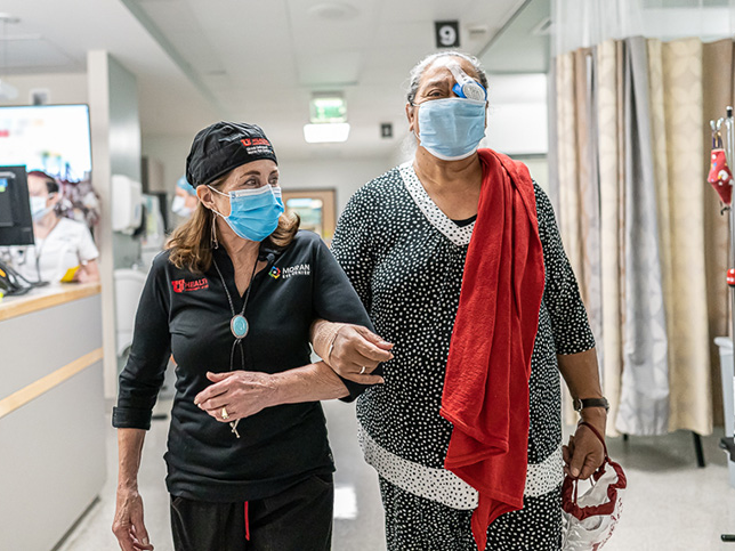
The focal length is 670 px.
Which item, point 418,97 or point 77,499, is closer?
point 418,97

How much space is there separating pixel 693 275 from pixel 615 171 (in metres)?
0.64

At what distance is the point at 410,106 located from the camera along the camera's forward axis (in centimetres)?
146

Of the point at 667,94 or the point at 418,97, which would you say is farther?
the point at 667,94

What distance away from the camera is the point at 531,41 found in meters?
5.06

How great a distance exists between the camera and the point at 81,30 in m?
4.50

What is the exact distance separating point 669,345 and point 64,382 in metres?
2.88

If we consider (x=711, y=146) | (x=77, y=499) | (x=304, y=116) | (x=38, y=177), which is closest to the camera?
(x=77, y=499)

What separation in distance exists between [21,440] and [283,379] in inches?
68.1

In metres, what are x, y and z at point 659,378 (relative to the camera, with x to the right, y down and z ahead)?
(1.44, 0.51, 3.36)

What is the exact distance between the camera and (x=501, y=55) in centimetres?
536

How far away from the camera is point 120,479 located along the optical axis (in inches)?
48.9

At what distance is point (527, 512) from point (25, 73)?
6.03 metres

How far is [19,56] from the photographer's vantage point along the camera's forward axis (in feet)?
17.1

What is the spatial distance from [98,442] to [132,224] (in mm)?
2638

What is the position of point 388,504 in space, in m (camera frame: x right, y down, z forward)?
(0.04, 0.48, 1.38)

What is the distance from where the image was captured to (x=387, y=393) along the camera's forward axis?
52.3 inches

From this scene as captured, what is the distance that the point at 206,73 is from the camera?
629cm

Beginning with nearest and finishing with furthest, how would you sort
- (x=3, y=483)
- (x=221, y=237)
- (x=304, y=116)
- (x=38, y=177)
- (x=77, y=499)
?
(x=221, y=237) → (x=3, y=483) → (x=77, y=499) → (x=38, y=177) → (x=304, y=116)

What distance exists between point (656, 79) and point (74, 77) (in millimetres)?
4814

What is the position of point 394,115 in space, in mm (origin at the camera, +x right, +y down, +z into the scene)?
(349, -2103, 8781)

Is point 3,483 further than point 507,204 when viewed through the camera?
Yes

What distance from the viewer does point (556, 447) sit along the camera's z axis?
4.39ft
